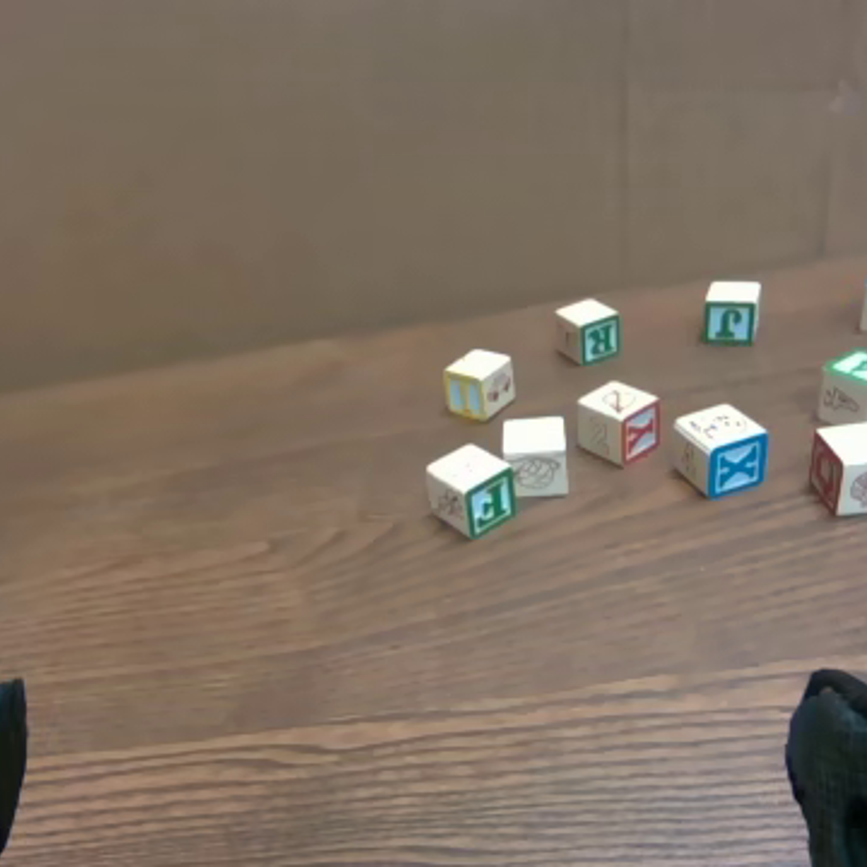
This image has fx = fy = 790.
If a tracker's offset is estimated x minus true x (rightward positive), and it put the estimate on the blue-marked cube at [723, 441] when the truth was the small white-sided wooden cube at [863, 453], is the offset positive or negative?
negative
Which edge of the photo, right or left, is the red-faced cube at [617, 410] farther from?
left
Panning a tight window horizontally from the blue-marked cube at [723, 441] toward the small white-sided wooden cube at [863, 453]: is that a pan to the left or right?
right
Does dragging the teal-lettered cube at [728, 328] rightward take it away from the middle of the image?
yes
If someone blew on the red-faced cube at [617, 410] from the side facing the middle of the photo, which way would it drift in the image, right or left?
right
